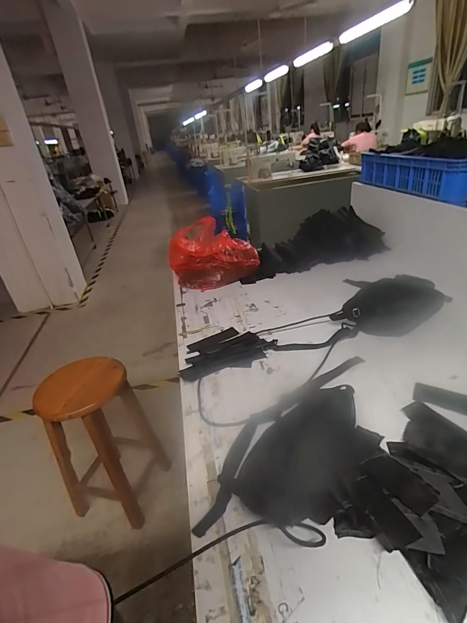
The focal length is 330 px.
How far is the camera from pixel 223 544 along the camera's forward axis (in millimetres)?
466

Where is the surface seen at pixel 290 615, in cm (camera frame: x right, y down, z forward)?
(6.8, 36.2, 38.9)

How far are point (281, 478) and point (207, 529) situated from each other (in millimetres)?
133

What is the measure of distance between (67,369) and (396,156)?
1.456 meters

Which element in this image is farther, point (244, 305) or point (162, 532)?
point (162, 532)

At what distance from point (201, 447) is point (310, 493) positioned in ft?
0.706

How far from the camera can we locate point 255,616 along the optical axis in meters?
0.394

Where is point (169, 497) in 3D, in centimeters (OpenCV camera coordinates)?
(-25.7, 75.6, 134.6)

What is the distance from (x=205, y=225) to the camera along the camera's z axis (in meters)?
1.274

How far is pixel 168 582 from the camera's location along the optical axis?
3.478ft

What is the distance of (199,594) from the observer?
422mm

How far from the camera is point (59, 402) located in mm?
1046

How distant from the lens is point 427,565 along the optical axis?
39.8 cm

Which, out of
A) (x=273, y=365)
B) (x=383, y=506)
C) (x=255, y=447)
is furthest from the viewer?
(x=273, y=365)

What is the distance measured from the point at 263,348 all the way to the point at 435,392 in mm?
395

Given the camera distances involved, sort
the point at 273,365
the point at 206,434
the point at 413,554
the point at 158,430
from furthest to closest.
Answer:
the point at 158,430 > the point at 273,365 > the point at 206,434 > the point at 413,554

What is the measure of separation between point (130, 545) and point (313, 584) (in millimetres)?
1095

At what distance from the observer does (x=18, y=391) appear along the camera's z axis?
221.2 cm

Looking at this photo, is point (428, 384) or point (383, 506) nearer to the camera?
point (383, 506)

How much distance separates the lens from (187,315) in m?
1.109

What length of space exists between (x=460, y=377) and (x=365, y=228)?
85.5 centimetres

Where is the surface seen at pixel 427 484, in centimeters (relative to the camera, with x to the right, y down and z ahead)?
(29.1, 25.8, 48.1)

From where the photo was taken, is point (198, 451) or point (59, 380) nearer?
point (198, 451)
